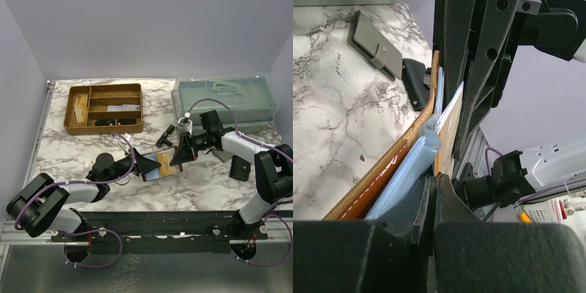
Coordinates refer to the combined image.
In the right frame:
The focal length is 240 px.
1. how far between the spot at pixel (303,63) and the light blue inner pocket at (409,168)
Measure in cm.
Approximately 25.9 cm.
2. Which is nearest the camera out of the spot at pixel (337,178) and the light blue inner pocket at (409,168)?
The light blue inner pocket at (409,168).
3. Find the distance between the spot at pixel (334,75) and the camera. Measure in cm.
Approximately 32.0 cm.
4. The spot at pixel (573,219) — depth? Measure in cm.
Approximately 264.9 cm.
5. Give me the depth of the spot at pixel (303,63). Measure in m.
Approximately 0.283 m.
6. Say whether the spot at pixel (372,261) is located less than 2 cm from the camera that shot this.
No.
